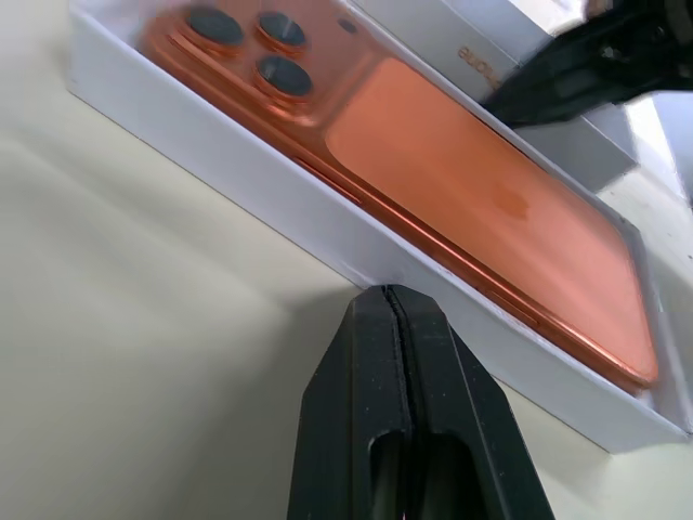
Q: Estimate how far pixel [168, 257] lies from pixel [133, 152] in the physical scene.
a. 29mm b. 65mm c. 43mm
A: a.
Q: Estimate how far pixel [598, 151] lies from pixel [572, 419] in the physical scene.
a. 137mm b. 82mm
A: a.
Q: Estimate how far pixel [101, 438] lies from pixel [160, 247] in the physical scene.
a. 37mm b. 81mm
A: a.
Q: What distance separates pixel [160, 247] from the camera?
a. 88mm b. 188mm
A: a.
